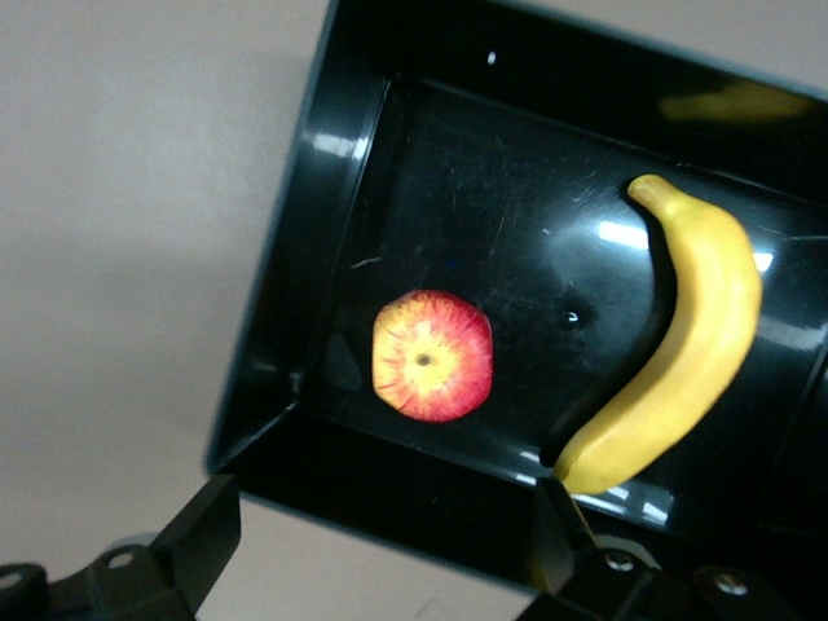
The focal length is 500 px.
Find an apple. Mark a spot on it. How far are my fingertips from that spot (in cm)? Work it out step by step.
Where the fingertips would meet: pixel (386, 505), depth ≈ 16.4 cm
Apple: pixel (432, 337), depth ≈ 25.1 cm
Ahead = object depth − fingertip depth = 25.1 − 16.4 = 8.7 cm
Right of the fingertips ≈ 1.8 cm
Down from the fingertips ≈ -5.2 cm
Distance = √(ahead² + right² + down²) = √(8.7² + 1.8² + (-5.2)²) = 10.3 cm
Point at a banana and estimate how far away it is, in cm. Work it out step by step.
Pixel: (696, 361)
Edges: (634, 475), (707, 204)
Apparent size = √((707 − 634)² + (475 − 204)²) = 281 px
True size ≈ 15.6 cm
Depth = focal length × true size / apparent size = 500 × 15.6 / 281 = 27.8 cm
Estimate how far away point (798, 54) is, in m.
0.28
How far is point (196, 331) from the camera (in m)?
0.33
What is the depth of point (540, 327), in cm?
31.2
